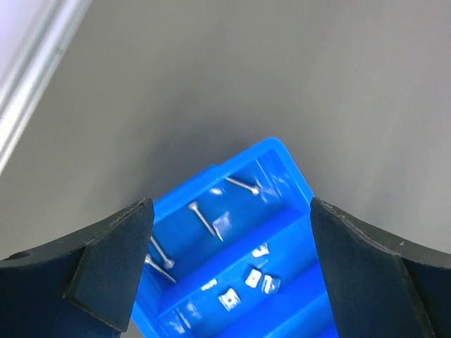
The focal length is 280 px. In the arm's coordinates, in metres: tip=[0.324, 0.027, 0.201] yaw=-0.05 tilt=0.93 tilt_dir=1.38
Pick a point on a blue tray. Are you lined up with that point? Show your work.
Blue tray: pixel (212, 265)
Spot straight below the gripper: (203, 191)
Error right in the picture ≈ 0.008 m
Error up in the picture ≈ -0.082 m
Picture right, in the arm's axes = (cos(yaw), sin(yaw)) = (cos(-0.05), sin(-0.05)) = (0.999, -0.050)
Picture up, in the arm's axes = (-sin(yaw), cos(yaw)) = (0.050, 0.999)
Move = error right · picture right + error up · picture up = 0.008 · (0.999, -0.050) + (-0.082) · (0.050, 0.999) = (0.004, -0.082) m
New position = tip + move = (0.324, 0.027) + (0.004, -0.082) = (0.328, -0.055) m
Length of the move = √(0.004² + (-0.082)²) = 0.082 m
Lined up (within 0.02 m)? 0.082 ≥ 0.02, so no
